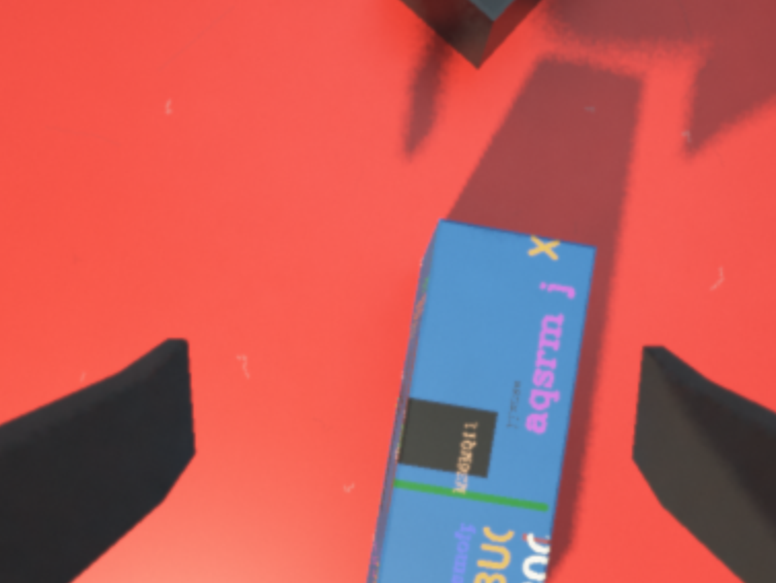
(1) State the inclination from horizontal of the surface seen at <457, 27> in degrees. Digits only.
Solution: 90
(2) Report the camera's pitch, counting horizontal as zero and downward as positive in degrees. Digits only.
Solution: 86
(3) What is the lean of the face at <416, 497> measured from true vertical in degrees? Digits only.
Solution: 90
